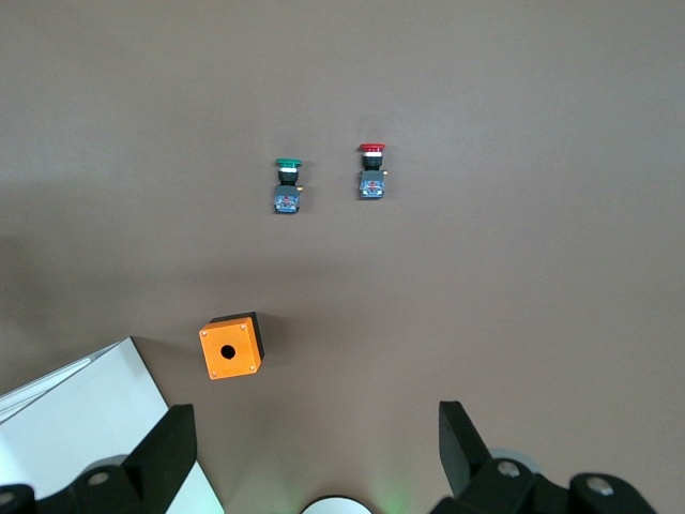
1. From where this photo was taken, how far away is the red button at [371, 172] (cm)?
roughly 60.5 cm
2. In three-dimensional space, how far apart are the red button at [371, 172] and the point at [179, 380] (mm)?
roughly 462 mm
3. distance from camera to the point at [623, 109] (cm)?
roughly 60.5 cm
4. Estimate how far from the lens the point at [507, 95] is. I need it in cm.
roughly 60.5 cm
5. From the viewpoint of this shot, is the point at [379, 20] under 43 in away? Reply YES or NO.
YES
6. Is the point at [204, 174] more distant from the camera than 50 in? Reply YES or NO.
NO
